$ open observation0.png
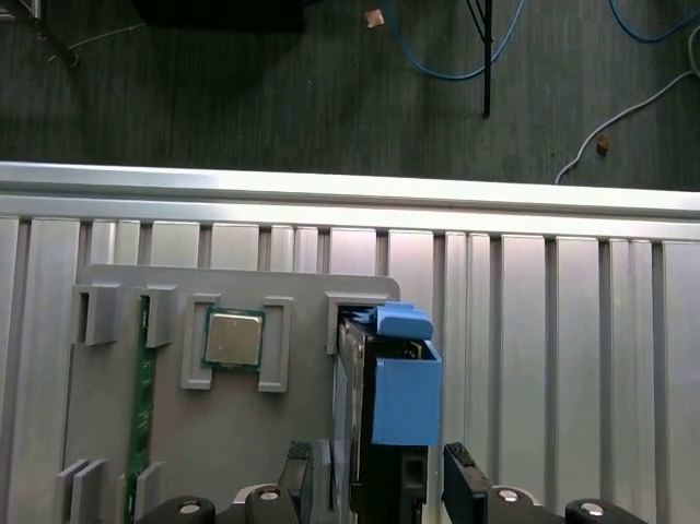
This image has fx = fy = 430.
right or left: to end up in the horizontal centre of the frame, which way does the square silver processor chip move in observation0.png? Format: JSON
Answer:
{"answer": "right"}
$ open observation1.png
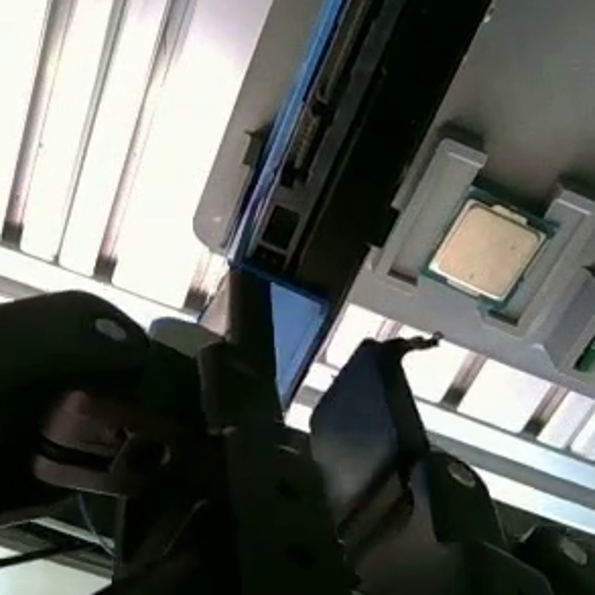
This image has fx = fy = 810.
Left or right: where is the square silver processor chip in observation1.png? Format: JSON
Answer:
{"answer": "right"}
